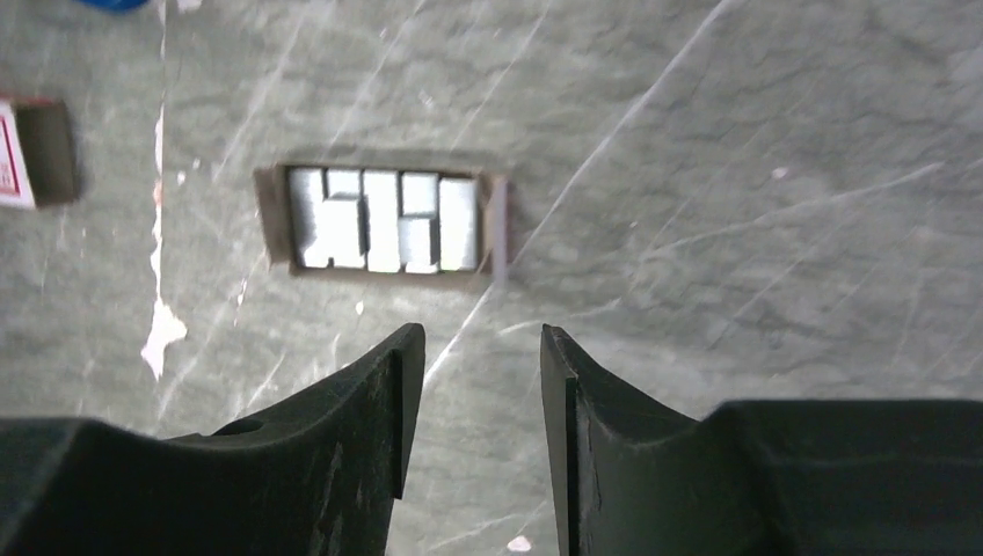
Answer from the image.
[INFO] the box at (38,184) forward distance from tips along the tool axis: 6.1 cm.
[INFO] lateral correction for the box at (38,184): Left 16.5 cm.
